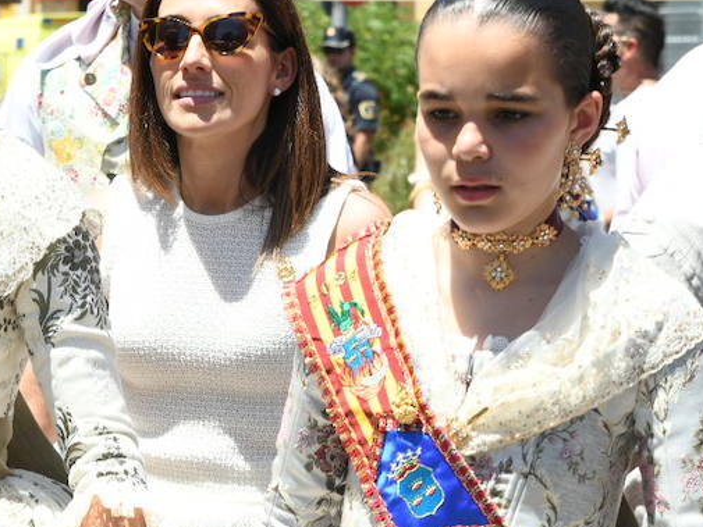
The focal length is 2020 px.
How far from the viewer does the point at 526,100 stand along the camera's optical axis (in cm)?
268

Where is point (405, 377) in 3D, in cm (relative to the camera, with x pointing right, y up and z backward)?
(7, -16, -276)

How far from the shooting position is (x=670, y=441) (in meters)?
2.63

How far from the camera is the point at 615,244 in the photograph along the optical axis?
9.15ft

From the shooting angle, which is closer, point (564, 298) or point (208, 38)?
point (564, 298)

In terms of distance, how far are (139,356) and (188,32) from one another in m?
0.60

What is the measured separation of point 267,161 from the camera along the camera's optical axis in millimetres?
3797

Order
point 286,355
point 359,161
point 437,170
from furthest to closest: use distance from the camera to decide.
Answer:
point 359,161 > point 286,355 > point 437,170

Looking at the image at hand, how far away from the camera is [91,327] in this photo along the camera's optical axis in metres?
3.17

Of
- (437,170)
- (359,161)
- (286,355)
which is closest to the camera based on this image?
(437,170)

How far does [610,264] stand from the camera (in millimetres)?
2744

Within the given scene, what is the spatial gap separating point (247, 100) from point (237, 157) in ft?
0.40

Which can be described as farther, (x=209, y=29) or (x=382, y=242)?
(x=209, y=29)

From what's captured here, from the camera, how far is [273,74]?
377 cm

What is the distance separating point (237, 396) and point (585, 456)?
106 cm

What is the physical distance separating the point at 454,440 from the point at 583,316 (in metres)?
0.24

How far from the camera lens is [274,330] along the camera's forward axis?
3.62 m

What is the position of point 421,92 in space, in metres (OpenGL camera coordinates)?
(0.10, 0.24, -2.78)

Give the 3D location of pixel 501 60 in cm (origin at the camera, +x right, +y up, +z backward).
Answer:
(20, 27, -267)

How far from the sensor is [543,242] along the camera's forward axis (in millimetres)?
2788

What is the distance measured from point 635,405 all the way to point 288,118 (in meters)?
1.31

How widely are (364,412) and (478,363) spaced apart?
171mm

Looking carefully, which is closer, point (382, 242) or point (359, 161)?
point (382, 242)
